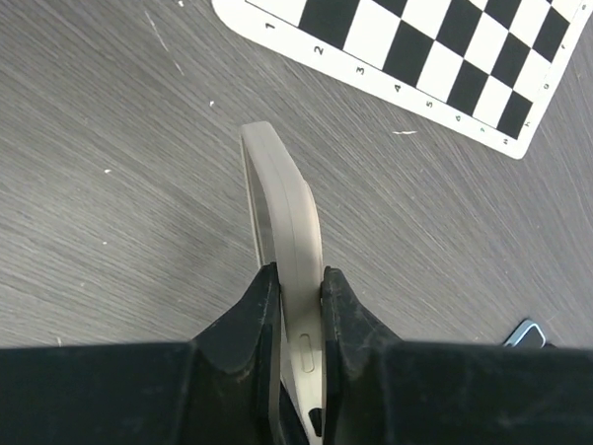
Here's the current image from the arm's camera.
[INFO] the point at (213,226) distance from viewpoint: 29.4 centimeters
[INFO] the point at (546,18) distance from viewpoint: 36.4 centimeters
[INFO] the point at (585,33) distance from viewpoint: 39.6 centimeters
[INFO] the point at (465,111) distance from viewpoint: 36.0 centimeters
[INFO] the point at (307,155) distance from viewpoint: 30.7 centimeters
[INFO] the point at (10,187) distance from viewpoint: 22.9 centimeters
